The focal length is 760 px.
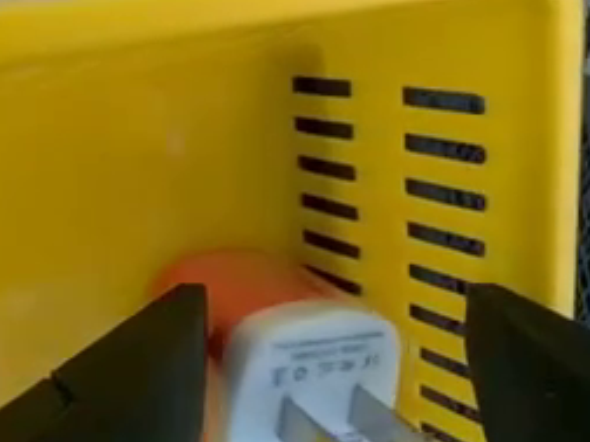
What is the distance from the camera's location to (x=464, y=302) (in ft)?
0.38

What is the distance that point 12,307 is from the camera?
0.13 metres

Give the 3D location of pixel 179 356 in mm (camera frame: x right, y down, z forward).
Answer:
(-13, 15, 84)

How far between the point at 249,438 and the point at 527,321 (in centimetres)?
4.5

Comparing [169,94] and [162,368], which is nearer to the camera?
[162,368]

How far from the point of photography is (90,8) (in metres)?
0.07

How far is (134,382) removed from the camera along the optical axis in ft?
0.24

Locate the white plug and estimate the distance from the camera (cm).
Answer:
[296, 391], 11.4 cm

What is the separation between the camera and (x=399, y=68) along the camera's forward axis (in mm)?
115

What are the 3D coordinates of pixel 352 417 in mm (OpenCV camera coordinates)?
(9, 30, 119)

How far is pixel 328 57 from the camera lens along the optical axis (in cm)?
12.6

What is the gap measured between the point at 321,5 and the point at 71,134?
0.06m

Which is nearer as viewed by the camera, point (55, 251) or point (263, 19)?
point (263, 19)

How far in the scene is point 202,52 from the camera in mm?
129

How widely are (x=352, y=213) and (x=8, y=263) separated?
5.9 centimetres

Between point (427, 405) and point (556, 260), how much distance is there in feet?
0.11

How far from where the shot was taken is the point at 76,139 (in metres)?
0.12
